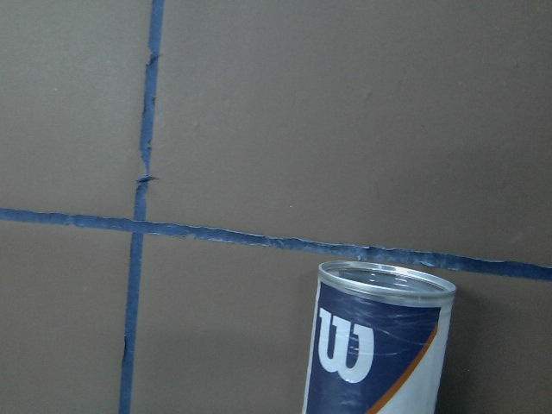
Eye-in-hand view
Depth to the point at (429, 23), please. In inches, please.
10.3 inches
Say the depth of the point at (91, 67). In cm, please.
31.8 centimetres
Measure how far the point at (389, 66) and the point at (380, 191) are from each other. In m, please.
0.084 metres
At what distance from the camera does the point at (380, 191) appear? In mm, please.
269 millimetres
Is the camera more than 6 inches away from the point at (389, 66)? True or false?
True
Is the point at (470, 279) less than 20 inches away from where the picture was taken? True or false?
True
